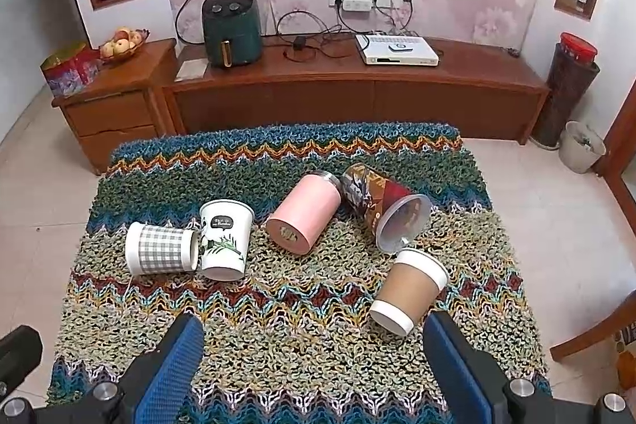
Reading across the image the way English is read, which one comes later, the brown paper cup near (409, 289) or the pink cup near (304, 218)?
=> the brown paper cup
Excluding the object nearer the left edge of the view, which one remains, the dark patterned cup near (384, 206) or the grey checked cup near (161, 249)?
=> the dark patterned cup
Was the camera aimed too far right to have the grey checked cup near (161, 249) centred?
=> yes
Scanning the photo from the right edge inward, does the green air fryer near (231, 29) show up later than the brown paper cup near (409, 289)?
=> yes
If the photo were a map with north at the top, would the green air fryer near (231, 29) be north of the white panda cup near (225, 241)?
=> yes
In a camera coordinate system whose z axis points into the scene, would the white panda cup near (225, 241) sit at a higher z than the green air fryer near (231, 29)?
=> no
